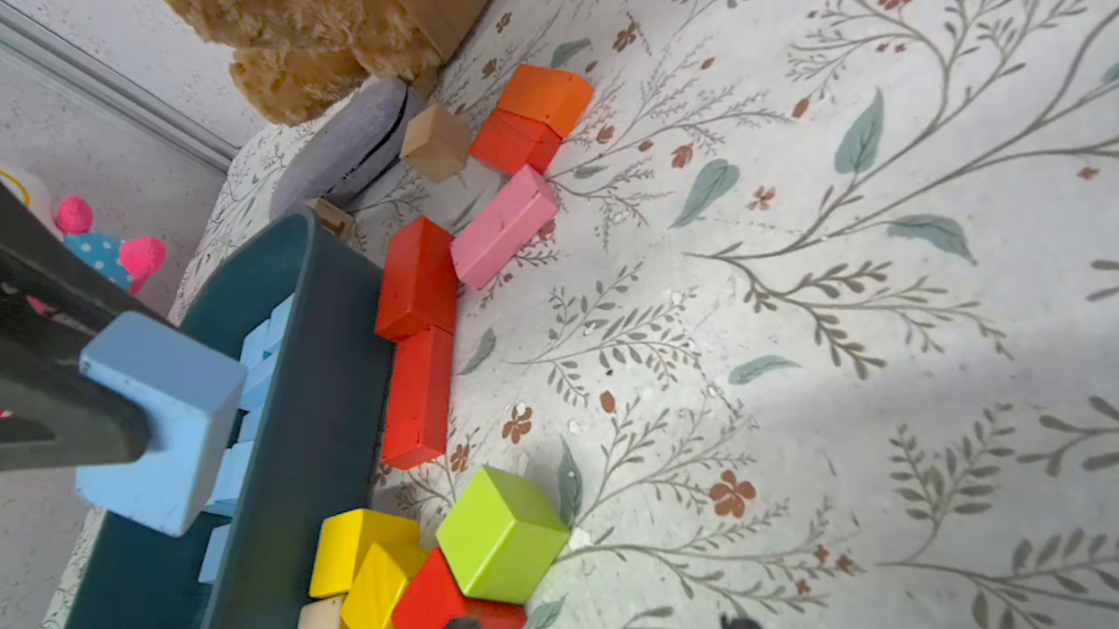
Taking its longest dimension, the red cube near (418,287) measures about 2.4 inches.
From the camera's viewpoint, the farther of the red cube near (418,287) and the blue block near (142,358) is the red cube.
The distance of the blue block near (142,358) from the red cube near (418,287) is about 7.0 inches.
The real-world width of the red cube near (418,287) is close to 1.5 inches.
